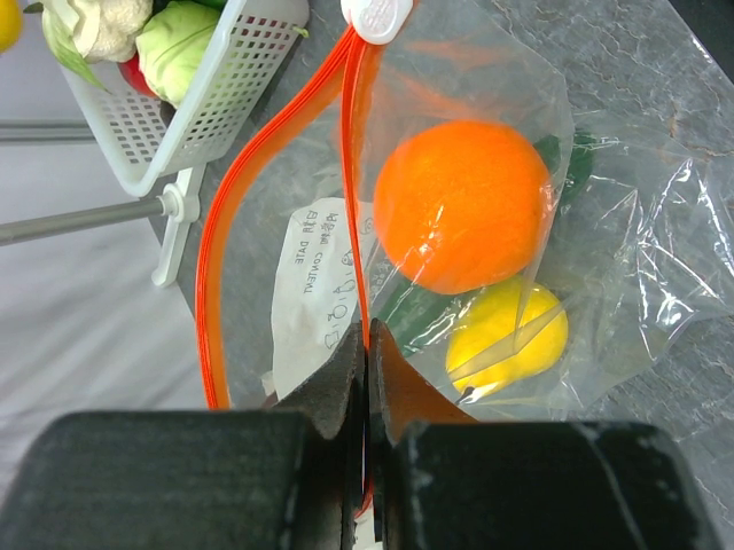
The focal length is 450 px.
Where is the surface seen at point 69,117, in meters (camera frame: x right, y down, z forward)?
(-0.509, -0.267, 0.743)

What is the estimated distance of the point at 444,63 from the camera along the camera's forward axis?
1.049ft

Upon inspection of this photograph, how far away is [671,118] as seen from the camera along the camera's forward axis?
23.9cm

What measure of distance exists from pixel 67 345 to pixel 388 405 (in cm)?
70.9

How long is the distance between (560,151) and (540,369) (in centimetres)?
13.5

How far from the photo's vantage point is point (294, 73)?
16.84 inches

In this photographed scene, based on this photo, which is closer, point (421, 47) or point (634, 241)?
point (634, 241)

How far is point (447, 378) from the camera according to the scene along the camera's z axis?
0.889 ft

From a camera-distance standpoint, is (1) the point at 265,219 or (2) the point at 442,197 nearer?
(2) the point at 442,197

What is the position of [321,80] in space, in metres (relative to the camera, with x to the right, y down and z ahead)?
(-0.014, -0.053, 0.121)

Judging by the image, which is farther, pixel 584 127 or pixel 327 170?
pixel 327 170

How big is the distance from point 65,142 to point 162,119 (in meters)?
0.411

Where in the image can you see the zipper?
[213,264]

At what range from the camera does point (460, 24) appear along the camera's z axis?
305 millimetres

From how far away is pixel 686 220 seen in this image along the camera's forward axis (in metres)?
0.245

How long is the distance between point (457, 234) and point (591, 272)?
5.62 inches

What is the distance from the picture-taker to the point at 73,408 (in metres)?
0.607

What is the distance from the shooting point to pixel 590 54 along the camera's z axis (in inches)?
10.13
